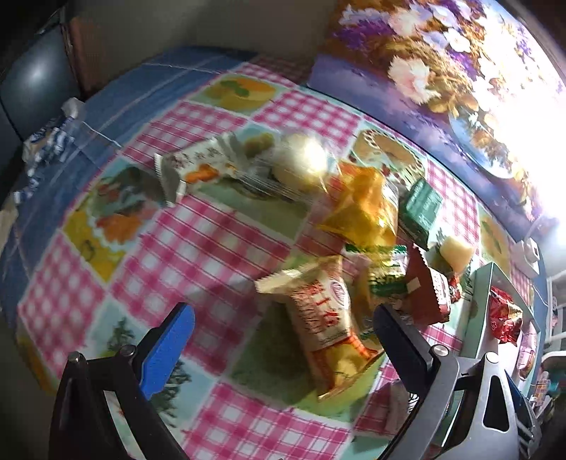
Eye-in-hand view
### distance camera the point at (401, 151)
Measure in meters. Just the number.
0.263

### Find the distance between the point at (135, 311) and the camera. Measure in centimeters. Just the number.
14.5

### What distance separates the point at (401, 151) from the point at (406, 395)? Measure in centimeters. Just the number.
30.4

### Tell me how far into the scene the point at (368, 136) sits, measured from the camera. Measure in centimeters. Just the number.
26.3

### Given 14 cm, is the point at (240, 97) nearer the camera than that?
No.

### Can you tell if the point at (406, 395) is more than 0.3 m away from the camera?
No.

